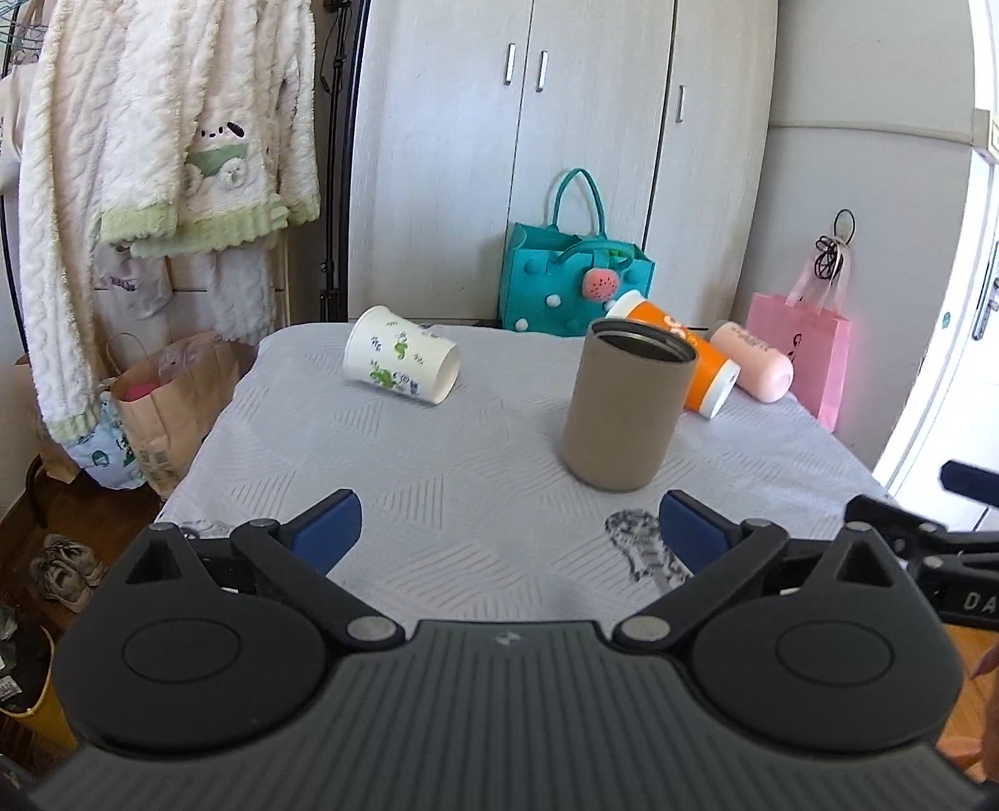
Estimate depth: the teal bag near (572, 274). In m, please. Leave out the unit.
0.878
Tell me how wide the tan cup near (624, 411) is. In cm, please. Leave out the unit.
7.2
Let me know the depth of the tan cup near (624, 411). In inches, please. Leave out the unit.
11.1
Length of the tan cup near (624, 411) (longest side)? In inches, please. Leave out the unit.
4.6
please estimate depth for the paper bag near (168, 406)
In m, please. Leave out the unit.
0.776
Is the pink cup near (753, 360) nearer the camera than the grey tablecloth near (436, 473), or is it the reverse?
grey tablecloth
